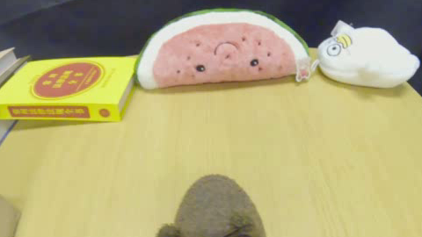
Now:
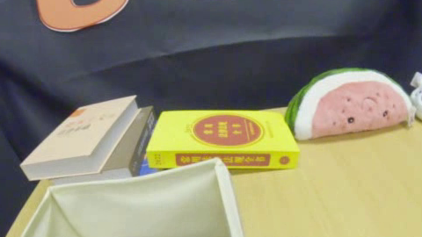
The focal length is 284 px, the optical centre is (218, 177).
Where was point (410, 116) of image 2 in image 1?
[301, 69]
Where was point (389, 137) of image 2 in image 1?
[260, 92]
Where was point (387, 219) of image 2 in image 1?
[167, 195]
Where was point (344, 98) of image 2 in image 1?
[192, 43]
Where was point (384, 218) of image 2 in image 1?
[165, 192]
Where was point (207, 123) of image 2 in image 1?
[53, 73]
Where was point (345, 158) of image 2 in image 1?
[180, 112]
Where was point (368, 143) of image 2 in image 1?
[225, 97]
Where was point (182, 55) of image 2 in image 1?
[73, 4]
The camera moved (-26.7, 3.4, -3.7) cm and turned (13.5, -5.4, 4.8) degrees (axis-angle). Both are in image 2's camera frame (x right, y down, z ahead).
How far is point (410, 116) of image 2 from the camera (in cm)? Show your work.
In image 1: (301, 69)
Lens distortion: too large to triangulate
Depth by eye ≈ 53.4 cm
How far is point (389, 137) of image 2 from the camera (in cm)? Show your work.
In image 1: (260, 92)
Lens distortion: too large to triangulate
Depth by eye ≈ 55.2 cm
